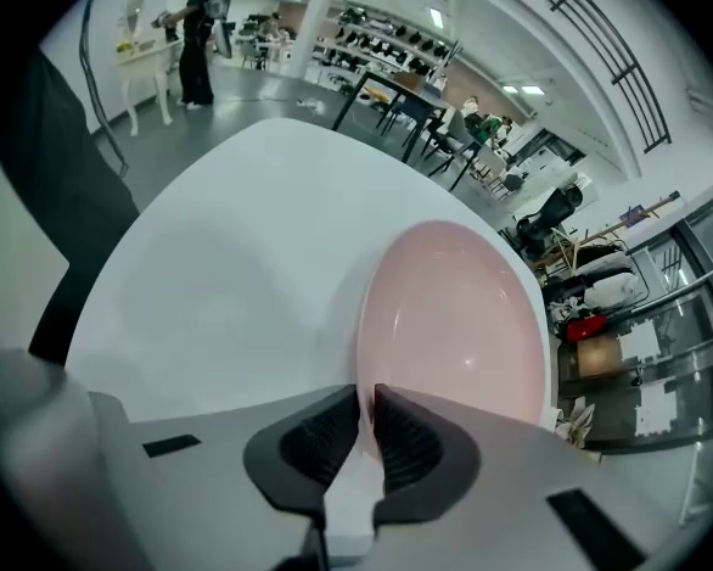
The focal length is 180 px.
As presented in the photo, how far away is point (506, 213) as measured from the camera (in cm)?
312.7

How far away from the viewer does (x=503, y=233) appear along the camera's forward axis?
2.181m

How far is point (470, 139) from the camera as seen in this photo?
148.1cm

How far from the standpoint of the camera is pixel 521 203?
3.140 m
